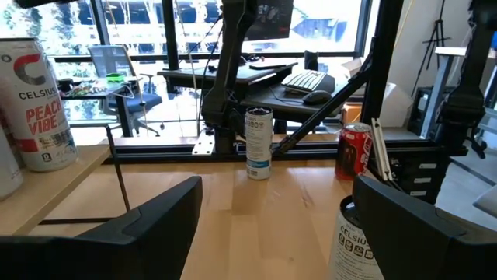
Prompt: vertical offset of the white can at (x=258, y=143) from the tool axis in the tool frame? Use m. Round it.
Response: down by 0.13

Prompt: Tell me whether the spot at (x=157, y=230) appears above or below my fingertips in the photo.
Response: below

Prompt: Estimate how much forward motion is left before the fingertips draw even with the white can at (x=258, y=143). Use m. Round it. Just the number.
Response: 0.40

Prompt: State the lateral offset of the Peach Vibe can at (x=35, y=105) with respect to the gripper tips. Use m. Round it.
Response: left by 0.26

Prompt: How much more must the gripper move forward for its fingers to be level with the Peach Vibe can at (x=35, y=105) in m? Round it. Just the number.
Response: 0.18

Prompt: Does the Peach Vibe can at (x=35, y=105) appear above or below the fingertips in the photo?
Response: above

